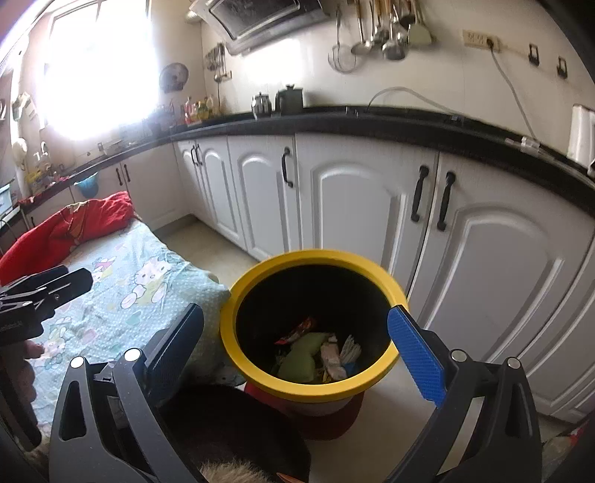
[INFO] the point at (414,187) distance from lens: 41.6 centimeters
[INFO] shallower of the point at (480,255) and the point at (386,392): the point at (480,255)
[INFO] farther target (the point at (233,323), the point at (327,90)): the point at (327,90)
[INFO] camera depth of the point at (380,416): 48.7 centimeters
